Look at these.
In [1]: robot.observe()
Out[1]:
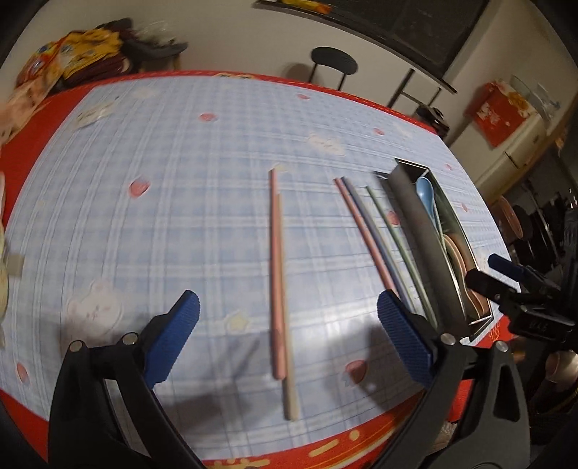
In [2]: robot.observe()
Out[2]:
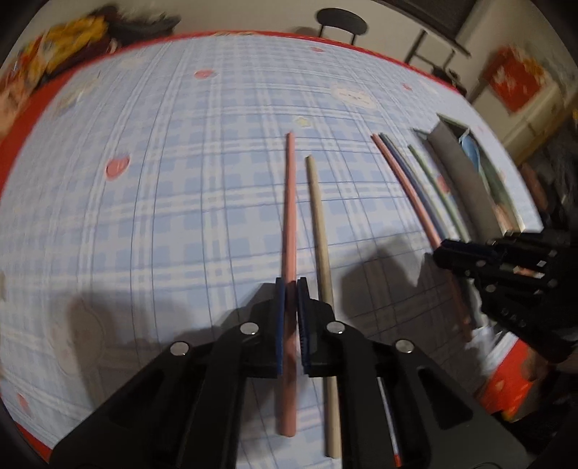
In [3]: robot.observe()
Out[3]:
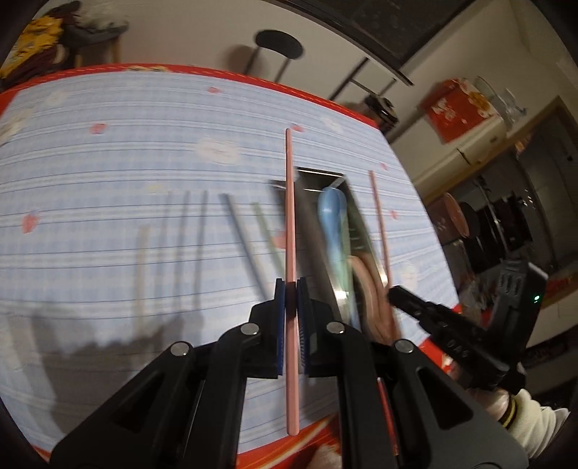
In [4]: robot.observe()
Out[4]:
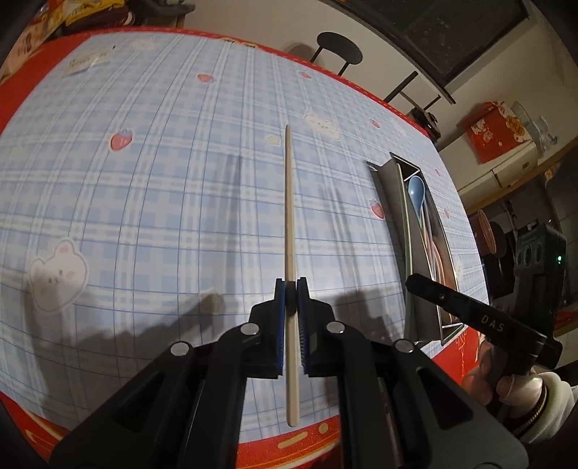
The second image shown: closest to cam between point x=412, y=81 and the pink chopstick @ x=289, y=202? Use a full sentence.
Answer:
Comparing point x=412, y=81 with the pink chopstick @ x=289, y=202, the nearer to the camera is the pink chopstick @ x=289, y=202.
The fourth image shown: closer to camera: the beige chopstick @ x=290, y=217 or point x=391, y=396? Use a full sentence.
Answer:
Of point x=391, y=396 and the beige chopstick @ x=290, y=217, the one nearer the lens is point x=391, y=396.
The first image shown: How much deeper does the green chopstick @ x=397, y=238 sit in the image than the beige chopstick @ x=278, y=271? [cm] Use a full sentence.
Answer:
Depth-wise, the green chopstick @ x=397, y=238 exceeds the beige chopstick @ x=278, y=271 by 6.8 cm.
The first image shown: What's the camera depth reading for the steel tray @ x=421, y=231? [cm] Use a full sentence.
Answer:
The camera sees the steel tray @ x=421, y=231 at a depth of 27.0 cm.
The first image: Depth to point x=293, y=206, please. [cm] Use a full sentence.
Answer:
The distance between the lens and point x=293, y=206 is 24.7 cm.
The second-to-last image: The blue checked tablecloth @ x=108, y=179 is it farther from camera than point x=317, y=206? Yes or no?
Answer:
No.
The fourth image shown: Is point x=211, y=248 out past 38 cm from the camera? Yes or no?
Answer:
No.
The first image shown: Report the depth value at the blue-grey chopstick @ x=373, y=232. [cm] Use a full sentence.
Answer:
Along the camera's viewing axis, the blue-grey chopstick @ x=373, y=232 is 26.1 cm out.
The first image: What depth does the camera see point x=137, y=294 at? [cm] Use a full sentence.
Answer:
The depth of point x=137, y=294 is 15.1 cm.
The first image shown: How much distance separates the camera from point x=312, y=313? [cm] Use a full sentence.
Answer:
By my estimate, point x=312, y=313 is 19.1 cm from the camera.
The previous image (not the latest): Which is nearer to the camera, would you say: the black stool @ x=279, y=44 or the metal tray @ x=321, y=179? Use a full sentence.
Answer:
Between the black stool @ x=279, y=44 and the metal tray @ x=321, y=179, the one more in the foreground is the metal tray.
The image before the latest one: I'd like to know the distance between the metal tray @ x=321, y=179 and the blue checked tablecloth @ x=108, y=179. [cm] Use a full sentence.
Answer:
The distance from the metal tray @ x=321, y=179 to the blue checked tablecloth @ x=108, y=179 is 28.9 cm.
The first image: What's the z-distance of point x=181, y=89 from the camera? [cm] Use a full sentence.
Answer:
The photo places point x=181, y=89 at a depth of 32.2 cm.
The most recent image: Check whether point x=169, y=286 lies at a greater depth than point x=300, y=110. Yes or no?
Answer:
No.
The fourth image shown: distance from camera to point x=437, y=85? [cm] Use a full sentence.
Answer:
The scene depth at point x=437, y=85 is 108.1 cm.
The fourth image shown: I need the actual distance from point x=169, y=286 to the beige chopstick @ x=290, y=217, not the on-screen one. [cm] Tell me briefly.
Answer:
Straight-line distance, point x=169, y=286 to the beige chopstick @ x=290, y=217: 10.1 cm.
